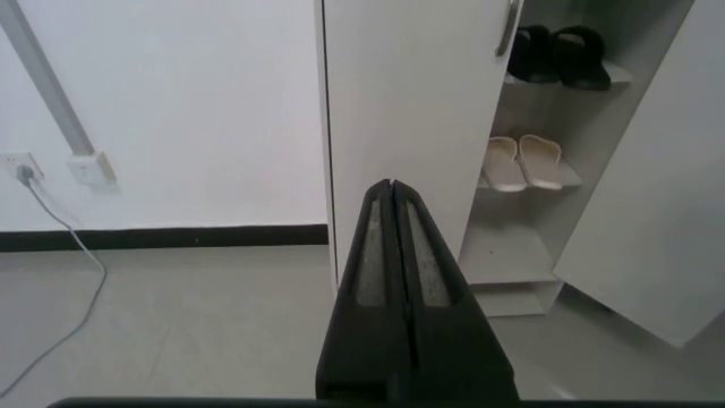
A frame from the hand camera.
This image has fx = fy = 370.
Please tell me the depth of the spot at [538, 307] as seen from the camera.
Estimated at 856 millimeters.
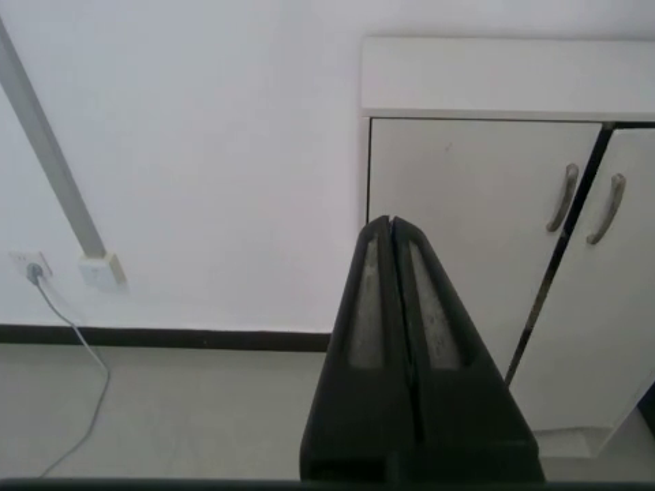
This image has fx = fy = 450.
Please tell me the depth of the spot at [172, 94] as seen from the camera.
Estimated at 719 millimeters.
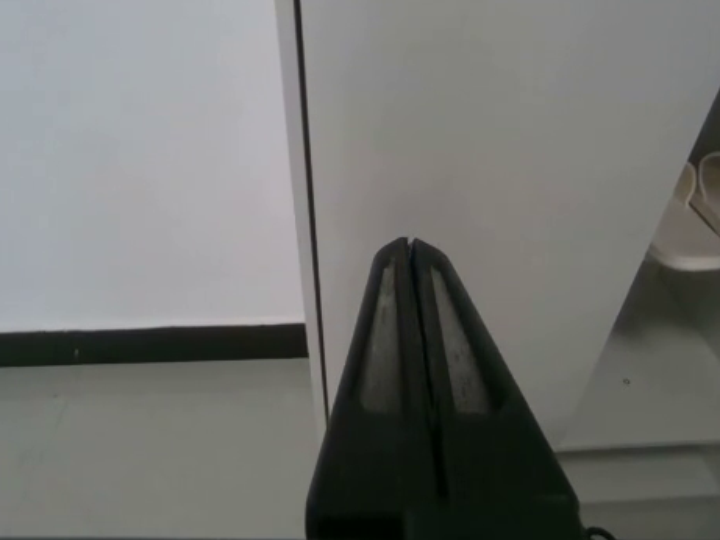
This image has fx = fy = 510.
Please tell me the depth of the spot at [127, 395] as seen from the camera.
Estimated at 716 millimeters.
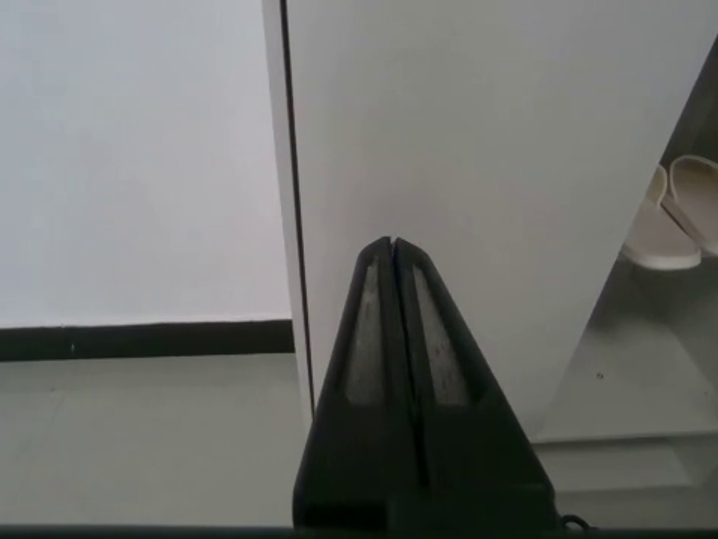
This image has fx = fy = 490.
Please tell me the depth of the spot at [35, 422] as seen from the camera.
Estimated at 664 millimeters.
